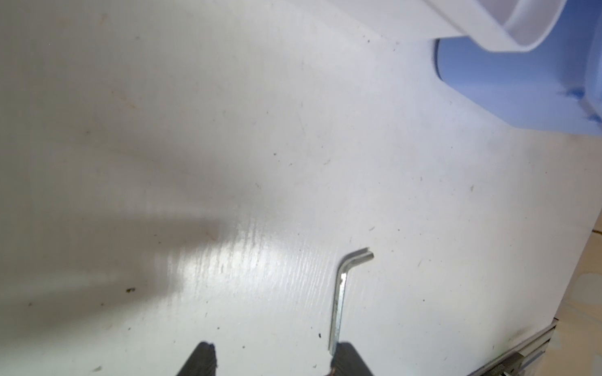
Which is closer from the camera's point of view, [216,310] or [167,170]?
[167,170]

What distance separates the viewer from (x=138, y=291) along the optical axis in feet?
0.323

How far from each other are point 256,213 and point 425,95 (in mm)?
121

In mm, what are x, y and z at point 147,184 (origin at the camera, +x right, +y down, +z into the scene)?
(-55, -1, 92)

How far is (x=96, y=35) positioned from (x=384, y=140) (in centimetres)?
13.5

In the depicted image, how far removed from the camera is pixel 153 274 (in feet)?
0.329

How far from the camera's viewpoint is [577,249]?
0.511 m

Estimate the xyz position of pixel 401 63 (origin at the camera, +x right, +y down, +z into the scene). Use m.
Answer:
(0.051, -0.061, 0.152)

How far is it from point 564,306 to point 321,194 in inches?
29.14

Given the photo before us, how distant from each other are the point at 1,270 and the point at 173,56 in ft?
0.270

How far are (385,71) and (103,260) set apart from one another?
149 mm

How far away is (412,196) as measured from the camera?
0.618ft

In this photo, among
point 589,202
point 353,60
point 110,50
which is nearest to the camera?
point 110,50

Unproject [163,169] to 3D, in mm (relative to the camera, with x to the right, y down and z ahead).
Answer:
(-50, -6, 95)

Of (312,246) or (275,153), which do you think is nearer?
(275,153)

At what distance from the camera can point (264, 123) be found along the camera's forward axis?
0.114m

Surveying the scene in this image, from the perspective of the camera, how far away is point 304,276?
148mm

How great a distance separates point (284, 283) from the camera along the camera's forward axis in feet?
0.462

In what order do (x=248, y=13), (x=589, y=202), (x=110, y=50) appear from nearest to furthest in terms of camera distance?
(x=110, y=50)
(x=248, y=13)
(x=589, y=202)

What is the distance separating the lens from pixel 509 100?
17.0 cm

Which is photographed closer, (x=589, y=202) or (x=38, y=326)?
(x=38, y=326)

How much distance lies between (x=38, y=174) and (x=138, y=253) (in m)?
0.039

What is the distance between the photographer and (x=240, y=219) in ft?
0.385
